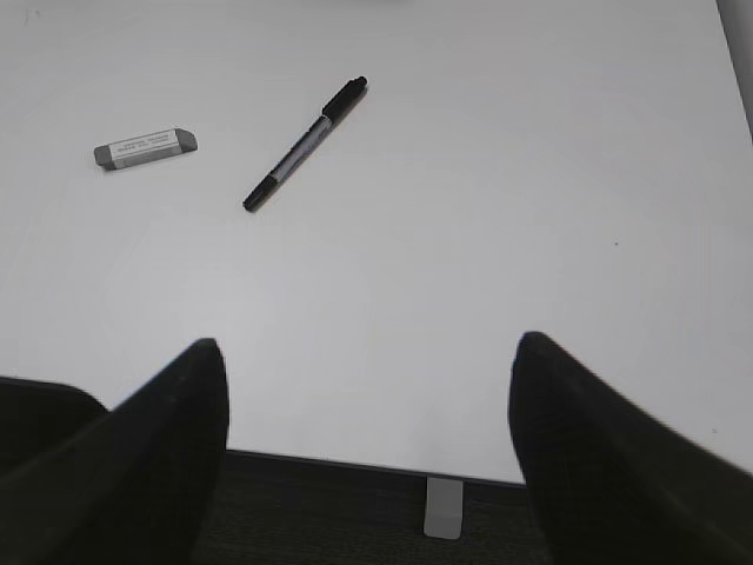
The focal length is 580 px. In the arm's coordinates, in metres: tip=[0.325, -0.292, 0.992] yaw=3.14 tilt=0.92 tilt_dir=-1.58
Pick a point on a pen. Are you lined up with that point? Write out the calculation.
Pen: at (304, 145)
Spot straight below the gripper: (362, 499)
Gap right in the picture ≈ -0.039 m
Gap up in the picture ≈ 0.226 m
Picture right, in the arm's axes = (cos(yaw), sin(yaw)) = (cos(3.14), sin(3.14)) = (-1.000, 0.002)
Picture up, in the arm's axes = (-sin(yaw), cos(yaw)) = (-0.002, -1.000)
Move = gap right × picture right + gap up × picture up = -0.039 × (-1.000, 0.002) + 0.226 × (-0.002, -1.000) = (0.039, -0.226) m
Target = tip + move = (0.325, -0.292) + (0.039, -0.226) = (0.364, -0.518) m
Distance to move = √(0.039² + (-0.226)²) = 0.229 m
Lined up (within 0.02 m)? 0.229 ≥ 0.02, so no
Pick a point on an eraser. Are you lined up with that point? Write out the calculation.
Eraser: at (144, 148)
Spot straight below the gripper: (362, 499)
Gap right in the picture ≈ -0.144 m
Gap up in the picture ≈ 0.219 m
Picture right, in the arm's axes = (cos(yaw), sin(yaw)) = (cos(3.14), sin(3.14)) = (-1.000, 0.002)
Picture up, in the arm's axes = (-sin(yaw), cos(yaw)) = (-0.002, -1.000)
Move = gap right × picture right + gap up × picture up = -0.144 × (-1.000, 0.002) + 0.219 × (-0.002, -1.000) = (0.144, -0.219) m
Target = tip + move = (0.325, -0.292) + (0.144, -0.219) = (0.469, -0.511) m
Distance to move = √(0.144² + (-0.219)²) = 0.262 m
Lined up (within 0.02 m)? 0.262 ≥ 0.02, so no
